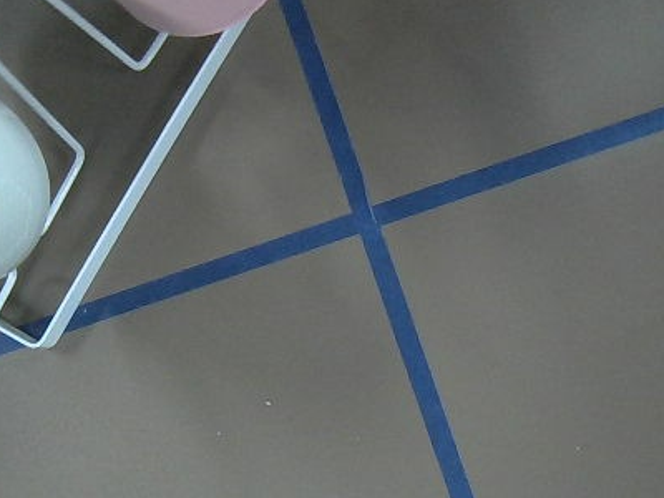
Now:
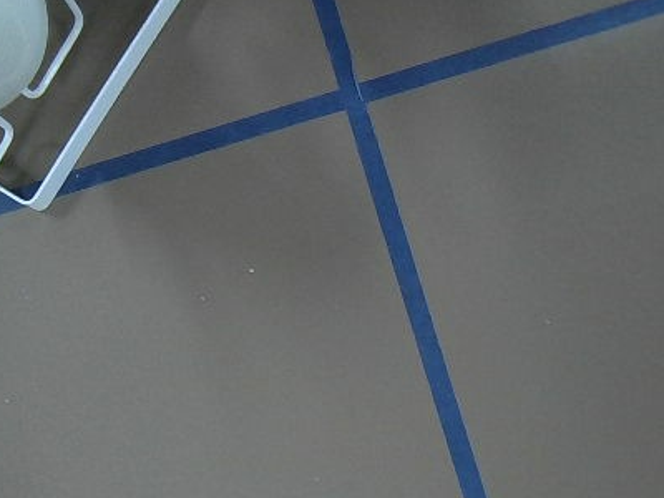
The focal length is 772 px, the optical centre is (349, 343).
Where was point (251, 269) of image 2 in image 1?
[267, 402]
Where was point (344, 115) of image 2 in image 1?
[358, 239]
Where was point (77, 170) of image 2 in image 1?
[84, 304]
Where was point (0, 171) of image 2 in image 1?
[5, 311]
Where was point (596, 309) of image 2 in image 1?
[626, 433]
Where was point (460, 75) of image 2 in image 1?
[477, 194]
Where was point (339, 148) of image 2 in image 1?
[354, 274]
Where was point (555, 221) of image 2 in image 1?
[580, 343]
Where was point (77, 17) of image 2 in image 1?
[77, 152]
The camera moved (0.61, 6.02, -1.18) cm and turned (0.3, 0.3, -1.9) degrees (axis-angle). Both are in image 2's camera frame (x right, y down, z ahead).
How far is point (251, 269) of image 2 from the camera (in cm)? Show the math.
In image 1: (267, 402)
Lens distortion: small
Corrected for the turn = (267, 402) rotated by (-0.3, -0.3, 1.9) degrees = (261, 403)
Shift in y = 403 - 269 = 134 px
Pixels from centre = 403 - 343 = 60 px
Depth = (focal length * move down - pixels from centre * move ahead) / shift = (772 * 6.02 - 60 * (-1.18)) / 134 = (4647.44 - (-70.8)) / 134 = 4718.24 / 134 = 35.2 cm
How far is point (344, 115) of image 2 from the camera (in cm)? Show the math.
In image 1: (358, 239)
Lens distortion: small
Corrected for the turn = (358, 239) rotated by (-0.3, -0.3, 1.9) degrees = (357, 243)
Shift in y = 243 - 115 = 128 px
Pixels from centre = 243 - 343 = -100 px
Depth = (focal length * move down - pixels from centre * move ahead) / shift = (772 * 6.02 - (-100) * (-1.18)) / 128 = (4647.44 - 118) / 128 = 4529.44 / 128 = 35.4 cm
